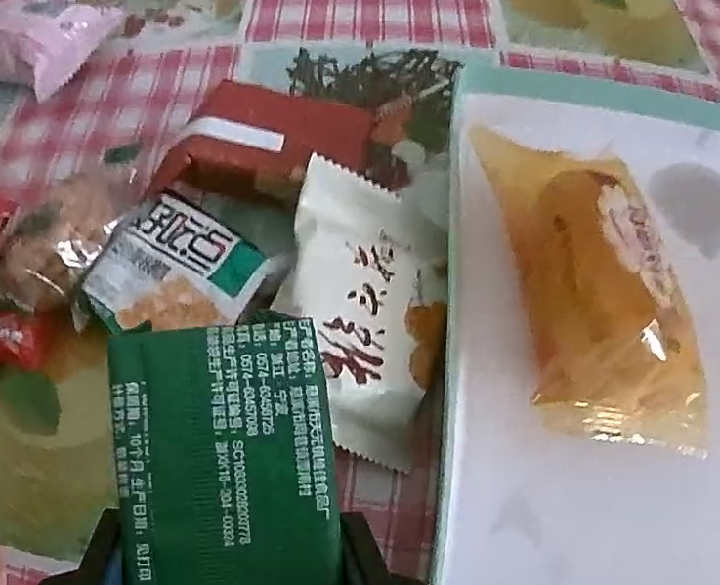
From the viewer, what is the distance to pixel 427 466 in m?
0.181

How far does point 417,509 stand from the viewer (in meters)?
0.175

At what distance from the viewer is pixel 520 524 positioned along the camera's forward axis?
16.8 cm

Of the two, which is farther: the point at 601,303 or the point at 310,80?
the point at 310,80

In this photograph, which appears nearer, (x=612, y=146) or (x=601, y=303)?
(x=601, y=303)

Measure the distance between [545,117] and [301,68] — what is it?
4.26 inches

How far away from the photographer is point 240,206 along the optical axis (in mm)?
216

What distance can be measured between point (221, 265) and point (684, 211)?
18.1 cm

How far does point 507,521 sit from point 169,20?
0.908 ft

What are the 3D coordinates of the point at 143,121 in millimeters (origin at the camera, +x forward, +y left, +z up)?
(251, 94, 79)

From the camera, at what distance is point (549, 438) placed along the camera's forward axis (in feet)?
0.589

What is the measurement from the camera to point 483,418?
183 millimetres

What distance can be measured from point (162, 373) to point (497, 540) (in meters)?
0.117

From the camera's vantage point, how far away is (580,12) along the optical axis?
273mm

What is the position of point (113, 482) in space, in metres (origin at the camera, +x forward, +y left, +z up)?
(0.179, 0.080, -0.063)

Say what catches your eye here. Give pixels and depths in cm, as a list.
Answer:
- dark green packet (226, 510): 9.5 cm
- red box (275, 134): 20.2 cm
- pink packet (40, 46): 24.0 cm
- white pouch (372, 285): 17.9 cm
- orange cake pack (597, 275): 15.8 cm
- shallow white box (558, 559): 16.3 cm

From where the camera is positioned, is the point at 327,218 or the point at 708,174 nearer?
the point at 327,218

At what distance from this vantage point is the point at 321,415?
0.104 meters
